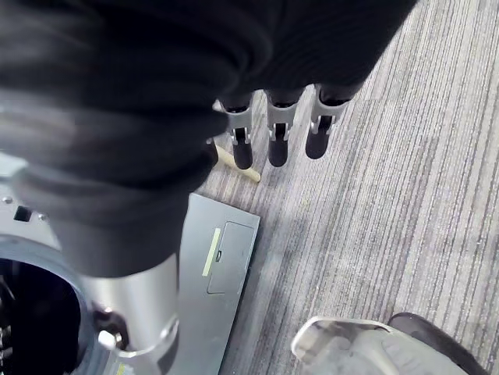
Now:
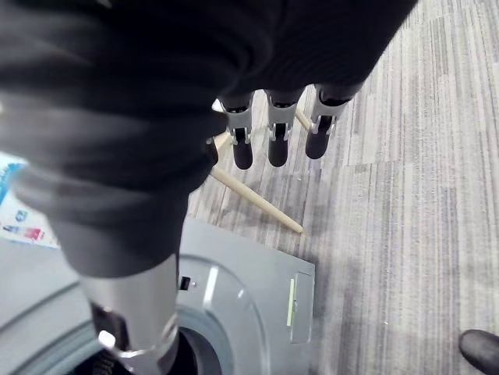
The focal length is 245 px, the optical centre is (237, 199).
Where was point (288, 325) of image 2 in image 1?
[205, 275]
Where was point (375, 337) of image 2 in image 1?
[303, 300]
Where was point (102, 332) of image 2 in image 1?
on the gripper
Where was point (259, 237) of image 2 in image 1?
[221, 182]
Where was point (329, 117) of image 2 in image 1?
on the gripper
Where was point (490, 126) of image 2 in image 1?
out of view
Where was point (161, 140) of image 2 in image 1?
on the gripper
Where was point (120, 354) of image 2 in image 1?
on the gripper
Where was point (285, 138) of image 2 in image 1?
on the gripper
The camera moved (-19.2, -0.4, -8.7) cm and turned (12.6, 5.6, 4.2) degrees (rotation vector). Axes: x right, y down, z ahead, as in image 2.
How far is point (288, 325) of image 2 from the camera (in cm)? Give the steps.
In image 1: (205, 275)
Lens distortion: small
With the camera's turn undone = (205, 275) rotated by (-12.6, -5.6, -4.2) degrees = (184, 345)
Disparity in x = 184 - 288 = -104 px
Pixels from centre = 184 - 237 = -53 px
Depth = (focal length × move right - pixels from centre × move ahead) / disparity = (245 × (-19.2) - (-53) × (-8.7)) / (-104) = (-4704 - 461.1) / (-104) = -5165.1 / (-104) = 49.7 cm
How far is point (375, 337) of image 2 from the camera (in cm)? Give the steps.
In image 1: (303, 300)
Lens distortion: small
With the camera's turn undone = (303, 300) rotated by (-12.6, -5.6, -4.2) degrees = (294, 362)
Disparity in x = 294 - 375 = -81 px
Pixels from centre = 294 - 237 = 57 px
Depth = (focal length × move right - pixels from centre × move ahead) / disparity = (245 × (-19.2) - 57 × (-8.7)) / (-81) = (-4704 - (-495.9)) / (-81) = -4208.1 / (-81) = 52.0 cm
